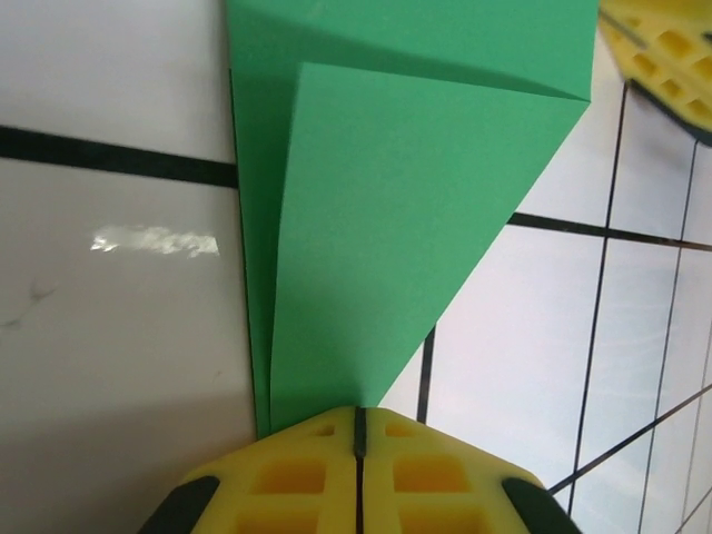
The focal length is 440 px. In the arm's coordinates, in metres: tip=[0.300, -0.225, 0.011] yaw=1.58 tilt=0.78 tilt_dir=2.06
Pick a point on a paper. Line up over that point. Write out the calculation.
Paper: at (389, 223)
Going straight down, the gripper lands at: (350, 424)
Offset right in the picture ~ 0.008 m
Offset up in the picture ~ 0.043 m
Picture right, in the arm's axes = (cos(yaw), sin(yaw)) = (cos(1.58), sin(1.58)) = (-0.009, 1.000)
Picture up, in the arm's axes = (-sin(yaw), cos(yaw)) = (-1.000, -0.009)
Move = offset right * picture right + offset up * picture up = 0.008 * (-0.009, 1.000) + 0.043 * (-1.000, -0.009) = (-0.043, 0.008) m
New position = tip + move = (0.300, -0.225) + (-0.043, 0.008) = (0.257, -0.217) m
Distance to move = sqrt((-0.043)**2 + 0.008**2) = 0.044 m
Lined up to begin with (within 0.02 m)? 0.044 >= 0.02, so no
